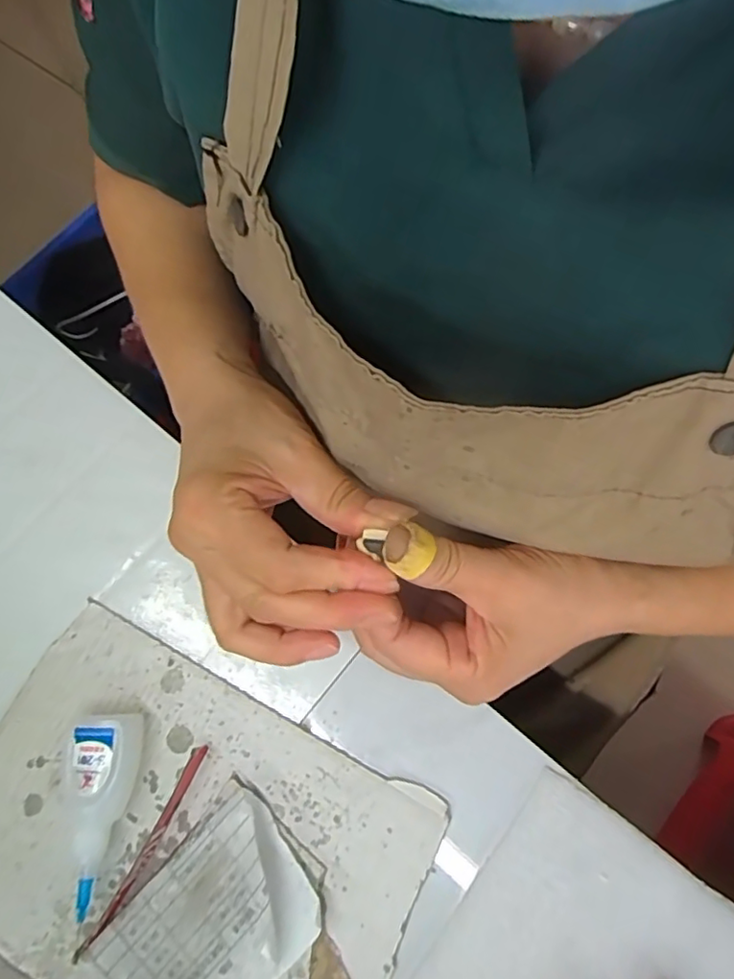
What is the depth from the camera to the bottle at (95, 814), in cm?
28.3
